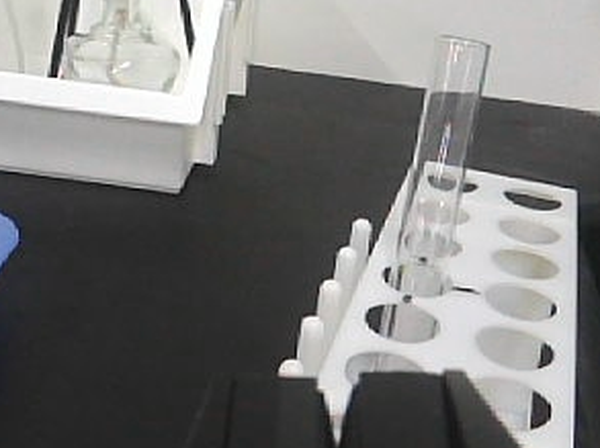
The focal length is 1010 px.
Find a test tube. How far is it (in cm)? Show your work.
Location: (451, 101)
Endpoints: (423, 264), (461, 38)
Span in pixels = sqrt((461 - 423)**2 + (264 - 38)**2) = 229 px
True span ~ 7.8 cm
Depth = focal length * true span / span in pixels = 1010 * 7.8 / 229 = 34.4 cm
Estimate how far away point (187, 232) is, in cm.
54.7
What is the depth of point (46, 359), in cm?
42.7
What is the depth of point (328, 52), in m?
0.826
